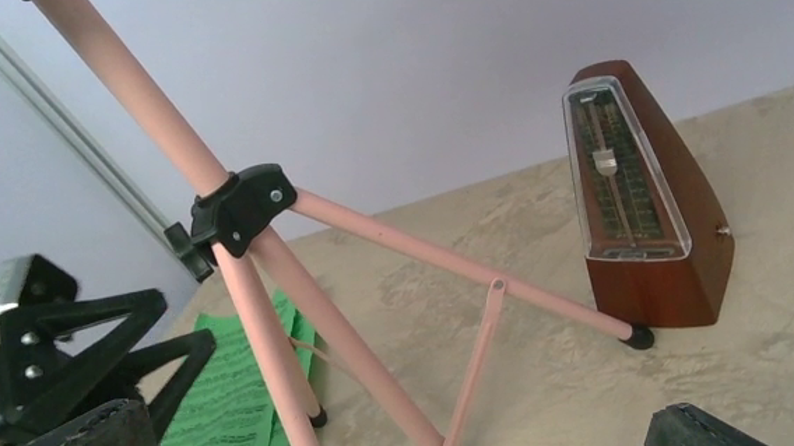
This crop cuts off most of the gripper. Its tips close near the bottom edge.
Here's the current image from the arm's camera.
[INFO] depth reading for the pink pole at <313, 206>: 296 mm.
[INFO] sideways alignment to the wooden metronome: 184 mm to the right.
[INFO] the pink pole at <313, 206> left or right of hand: Left.
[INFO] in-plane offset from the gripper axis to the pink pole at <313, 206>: 48 mm to the left, 39 mm down.
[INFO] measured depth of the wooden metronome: 397 mm.
